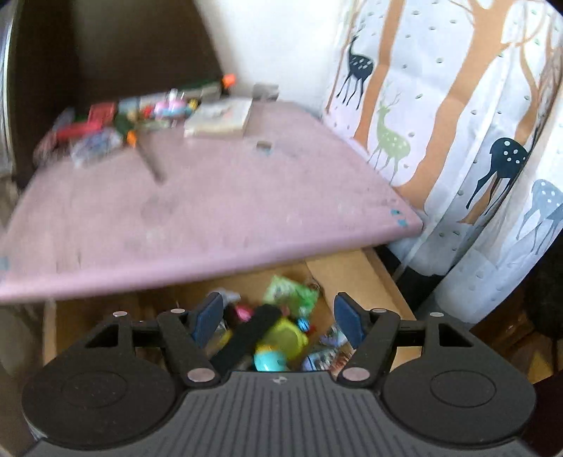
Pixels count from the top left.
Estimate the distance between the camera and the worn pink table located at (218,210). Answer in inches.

About 9.3 inches from the camera.

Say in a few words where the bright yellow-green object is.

in the open drawer

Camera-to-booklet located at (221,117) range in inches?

14.0 inches or so.

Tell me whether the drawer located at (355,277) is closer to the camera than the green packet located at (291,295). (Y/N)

Y

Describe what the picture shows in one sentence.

A black two-fingered gripper is in front of an open drawer of small colourful items beneath a pale pink tabletop with more clutter on it, beside a curtain printed with trees and animals.

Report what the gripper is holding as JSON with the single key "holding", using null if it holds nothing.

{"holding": null}

